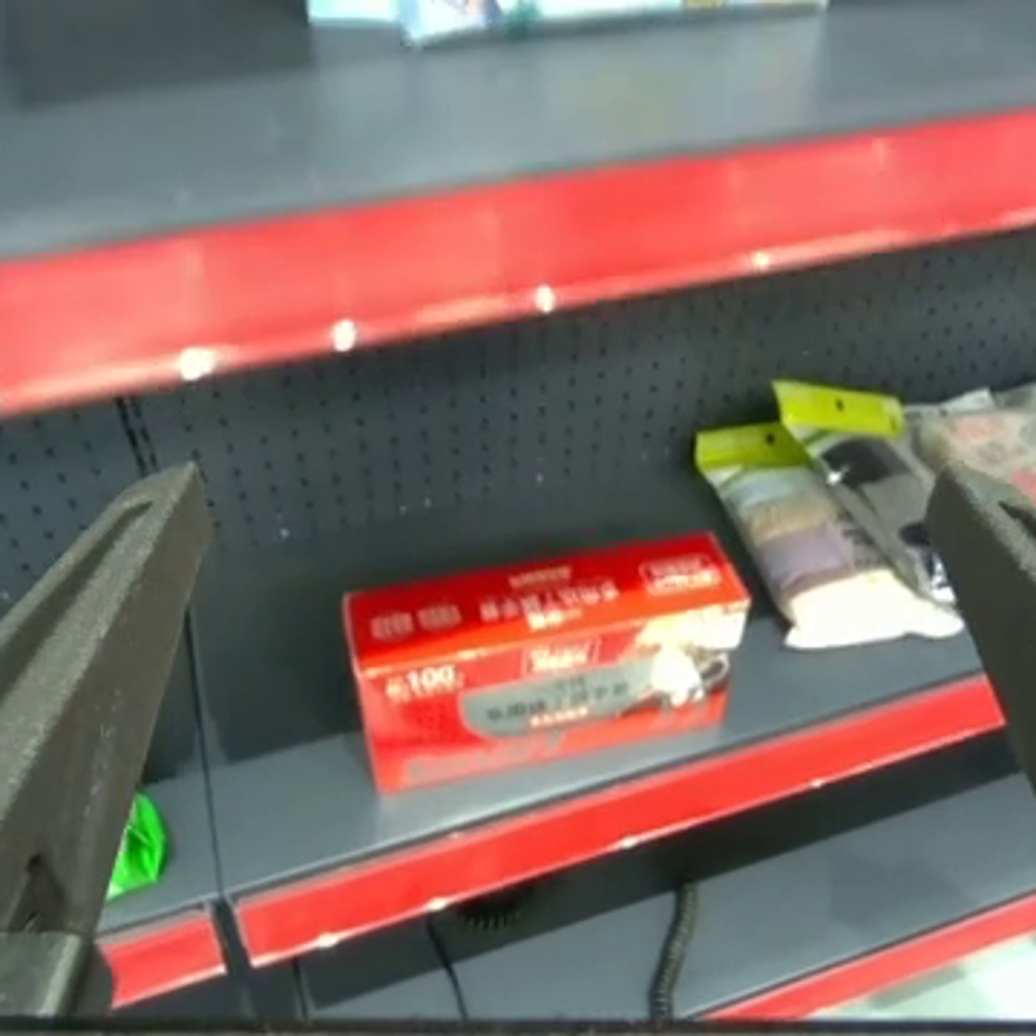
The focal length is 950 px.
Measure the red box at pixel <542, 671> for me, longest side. around 23.4 centimeters
